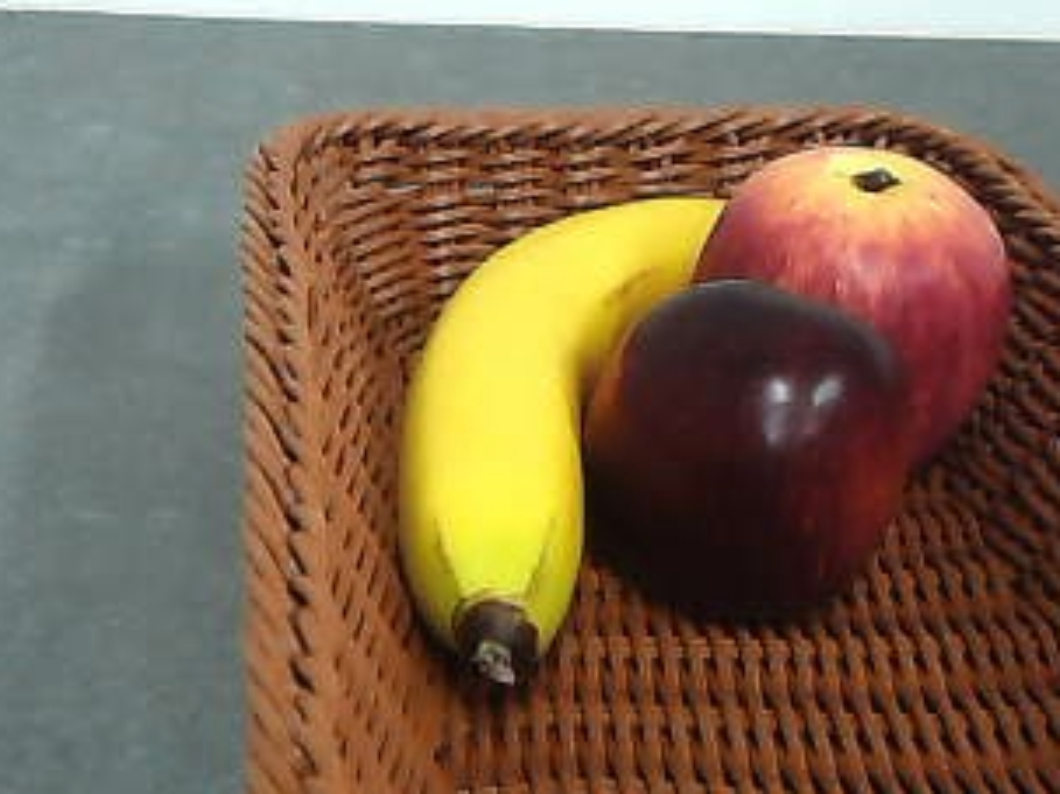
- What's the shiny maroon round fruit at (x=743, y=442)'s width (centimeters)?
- ~6.1 centimeters
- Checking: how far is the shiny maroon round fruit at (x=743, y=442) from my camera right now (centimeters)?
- ~30.2 centimeters
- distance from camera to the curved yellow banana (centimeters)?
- ~31.3 centimeters
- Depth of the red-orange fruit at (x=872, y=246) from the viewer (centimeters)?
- ~34.0 centimeters
